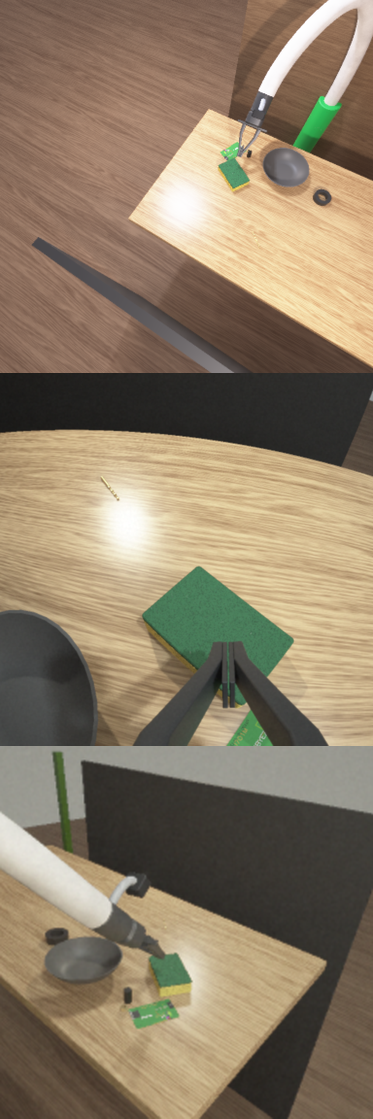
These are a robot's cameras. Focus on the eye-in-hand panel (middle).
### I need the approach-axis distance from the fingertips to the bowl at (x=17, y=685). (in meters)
0.022

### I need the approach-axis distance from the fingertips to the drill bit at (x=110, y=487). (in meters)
0.202

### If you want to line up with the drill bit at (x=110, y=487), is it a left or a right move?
left

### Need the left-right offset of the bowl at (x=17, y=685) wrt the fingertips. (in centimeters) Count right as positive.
-18.3

